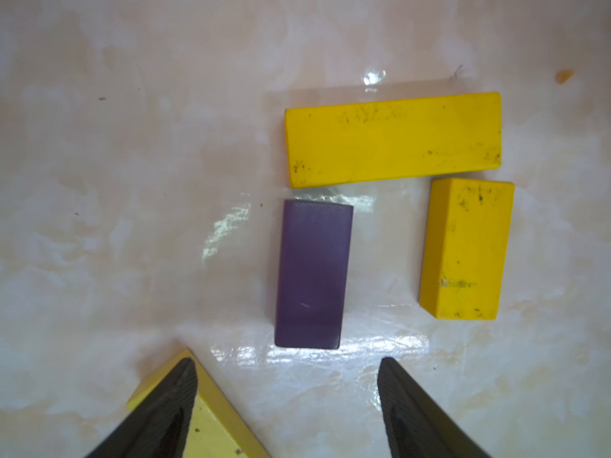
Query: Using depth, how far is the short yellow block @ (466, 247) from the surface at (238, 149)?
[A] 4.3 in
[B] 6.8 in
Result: [A]
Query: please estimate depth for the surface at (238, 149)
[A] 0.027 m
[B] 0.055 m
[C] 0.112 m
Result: [C]
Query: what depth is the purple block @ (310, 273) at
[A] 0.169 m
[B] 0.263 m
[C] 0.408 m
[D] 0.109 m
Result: [D]
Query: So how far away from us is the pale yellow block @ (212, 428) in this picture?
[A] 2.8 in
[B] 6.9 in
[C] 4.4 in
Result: [C]
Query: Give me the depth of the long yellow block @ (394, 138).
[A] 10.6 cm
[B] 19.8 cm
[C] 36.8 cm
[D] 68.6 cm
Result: [A]
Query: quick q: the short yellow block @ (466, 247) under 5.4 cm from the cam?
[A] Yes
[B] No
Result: [B]
